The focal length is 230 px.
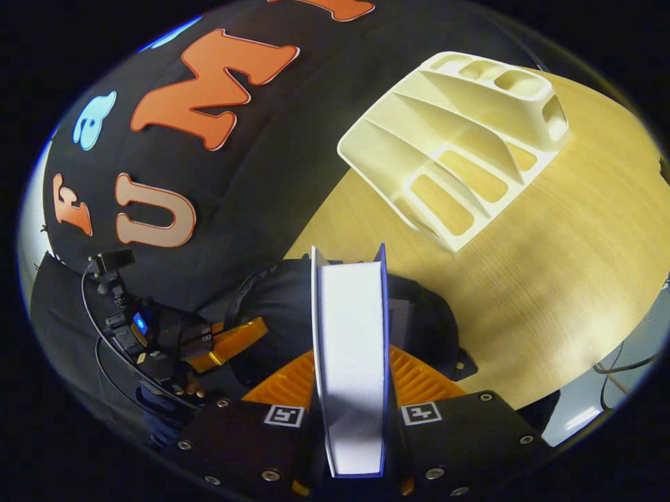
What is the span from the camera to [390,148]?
0.377 meters

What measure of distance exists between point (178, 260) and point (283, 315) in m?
0.665

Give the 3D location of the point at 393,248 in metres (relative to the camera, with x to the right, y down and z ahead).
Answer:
(0.115, -0.007, 0.431)

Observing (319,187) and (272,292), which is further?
(319,187)

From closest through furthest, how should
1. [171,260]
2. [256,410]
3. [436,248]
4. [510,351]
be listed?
[256,410] → [510,351] → [436,248] → [171,260]

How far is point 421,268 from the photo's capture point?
0.365 meters

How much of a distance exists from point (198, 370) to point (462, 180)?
52.0 cm

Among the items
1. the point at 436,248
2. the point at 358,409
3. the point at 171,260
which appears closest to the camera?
the point at 358,409

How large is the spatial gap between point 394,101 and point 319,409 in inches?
17.94

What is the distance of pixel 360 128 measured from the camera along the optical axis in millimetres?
338

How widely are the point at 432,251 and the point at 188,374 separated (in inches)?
16.86

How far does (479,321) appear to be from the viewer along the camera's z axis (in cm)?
25.3

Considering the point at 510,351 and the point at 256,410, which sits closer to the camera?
the point at 256,410

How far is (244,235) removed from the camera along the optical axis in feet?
2.372

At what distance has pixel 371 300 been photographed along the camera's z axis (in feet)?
0.364

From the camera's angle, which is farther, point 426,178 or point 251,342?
point 426,178

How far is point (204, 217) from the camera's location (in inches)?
23.67

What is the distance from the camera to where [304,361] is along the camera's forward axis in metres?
0.117

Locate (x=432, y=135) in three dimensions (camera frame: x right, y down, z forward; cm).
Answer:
(19.2, -26.8, 36.6)

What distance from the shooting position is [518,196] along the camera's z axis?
24.2 centimetres

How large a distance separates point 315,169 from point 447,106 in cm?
40.9

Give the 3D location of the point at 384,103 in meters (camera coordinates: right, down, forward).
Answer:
(0.081, -0.294, 0.305)

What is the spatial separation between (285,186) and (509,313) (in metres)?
0.635
